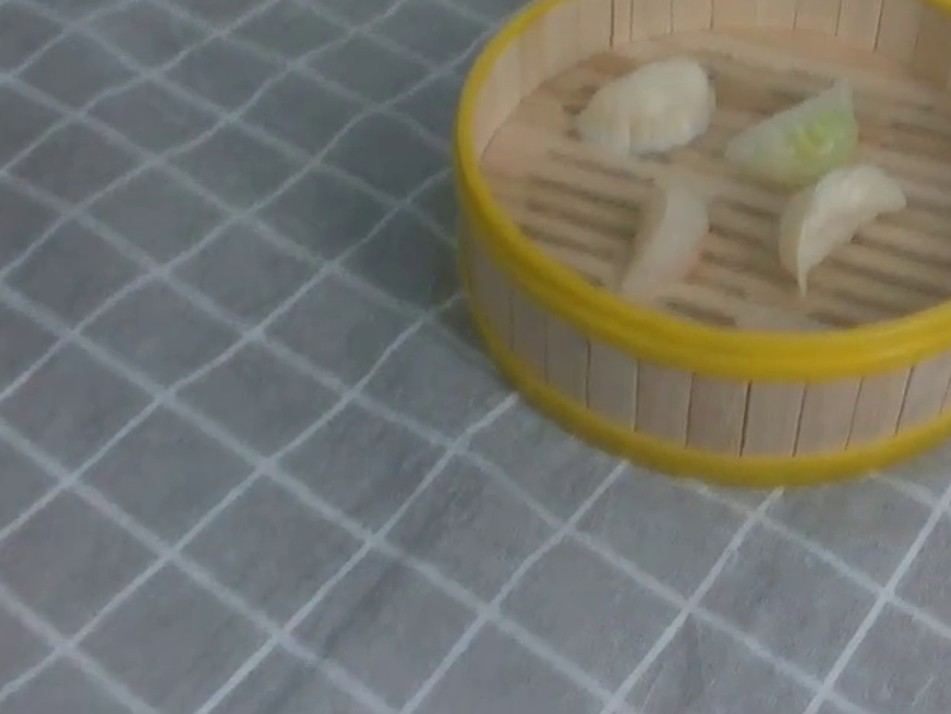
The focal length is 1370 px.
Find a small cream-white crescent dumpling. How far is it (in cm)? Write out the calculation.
Position in the image: (647, 112)
Edge pixels: (578, 133), (710, 89)
Apparent size = sqrt((710 - 578)^2 + (133 - 89)^2) = 139 px
Physical size ≈ 5.4 cm
Distance from the camera = focal length * physical size / apparent size = 1370 * 5.4 / 139 = 53.2 cm
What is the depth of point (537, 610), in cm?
42.5
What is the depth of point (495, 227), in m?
0.451
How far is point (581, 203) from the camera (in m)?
0.514
